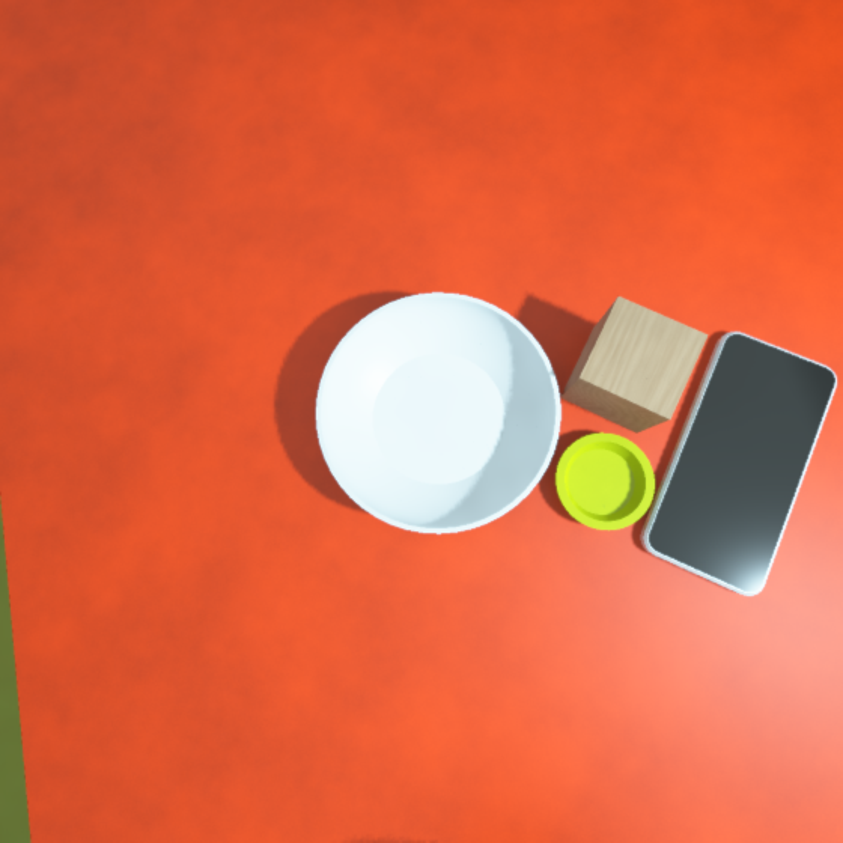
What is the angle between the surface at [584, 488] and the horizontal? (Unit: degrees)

0 degrees

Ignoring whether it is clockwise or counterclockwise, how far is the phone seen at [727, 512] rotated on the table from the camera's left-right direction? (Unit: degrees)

65 degrees

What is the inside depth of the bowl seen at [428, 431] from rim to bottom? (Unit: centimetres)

2.9 cm

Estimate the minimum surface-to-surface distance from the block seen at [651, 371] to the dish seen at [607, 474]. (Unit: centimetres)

0.8 cm

